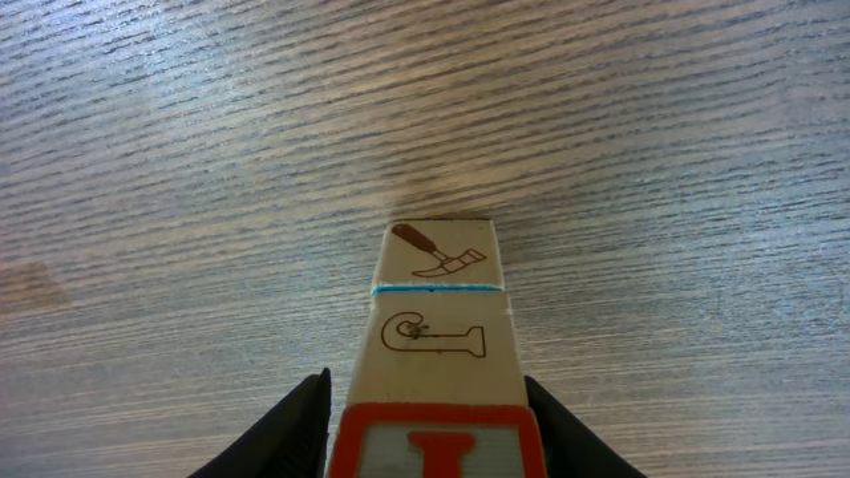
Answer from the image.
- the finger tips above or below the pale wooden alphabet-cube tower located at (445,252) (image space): Below.
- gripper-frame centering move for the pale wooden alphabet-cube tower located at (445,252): Right by 0.6cm, up by 2.3cm.
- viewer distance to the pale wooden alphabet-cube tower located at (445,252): 10.6cm.
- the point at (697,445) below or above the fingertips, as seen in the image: Below.
